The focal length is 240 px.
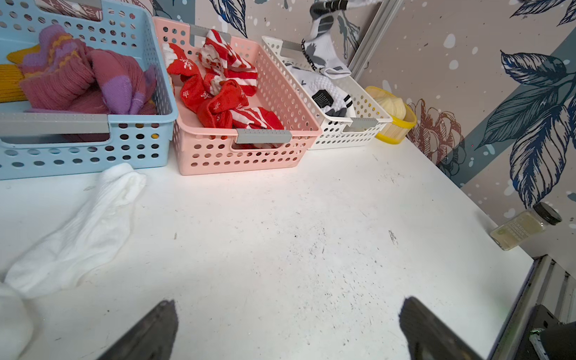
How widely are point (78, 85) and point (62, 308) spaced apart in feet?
0.711

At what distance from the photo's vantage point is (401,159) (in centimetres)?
60.6

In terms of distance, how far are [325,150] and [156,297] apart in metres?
0.375

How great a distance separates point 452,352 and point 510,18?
0.786m

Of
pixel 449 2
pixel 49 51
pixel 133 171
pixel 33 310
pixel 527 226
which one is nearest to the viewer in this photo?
pixel 33 310

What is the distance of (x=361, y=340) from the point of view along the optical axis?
27.4 centimetres

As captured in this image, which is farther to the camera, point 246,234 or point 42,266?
point 246,234

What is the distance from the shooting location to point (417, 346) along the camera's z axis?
3.37 inches

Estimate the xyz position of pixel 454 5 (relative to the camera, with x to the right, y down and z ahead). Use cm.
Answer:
(44.5, -43.8, 62.8)

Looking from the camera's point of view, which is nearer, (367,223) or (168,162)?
(168,162)

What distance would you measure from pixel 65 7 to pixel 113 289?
1.611 feet

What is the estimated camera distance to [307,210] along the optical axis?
1.210 ft

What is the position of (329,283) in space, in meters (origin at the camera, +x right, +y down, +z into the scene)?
(0.052, 0.122, 0.303)

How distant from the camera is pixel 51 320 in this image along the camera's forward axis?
0.617 ft

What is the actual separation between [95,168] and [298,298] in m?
0.270

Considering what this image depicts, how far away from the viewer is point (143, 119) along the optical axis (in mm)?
239

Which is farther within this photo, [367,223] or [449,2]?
[449,2]

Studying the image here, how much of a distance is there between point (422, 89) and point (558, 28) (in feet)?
0.921

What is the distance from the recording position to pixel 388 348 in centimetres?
27.9

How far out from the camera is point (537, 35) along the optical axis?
523 millimetres

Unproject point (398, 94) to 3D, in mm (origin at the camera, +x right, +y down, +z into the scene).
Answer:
(366, -266, 786)

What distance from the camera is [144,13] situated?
1.300ft

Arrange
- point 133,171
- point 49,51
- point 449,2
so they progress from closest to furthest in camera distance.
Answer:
point 133,171, point 49,51, point 449,2
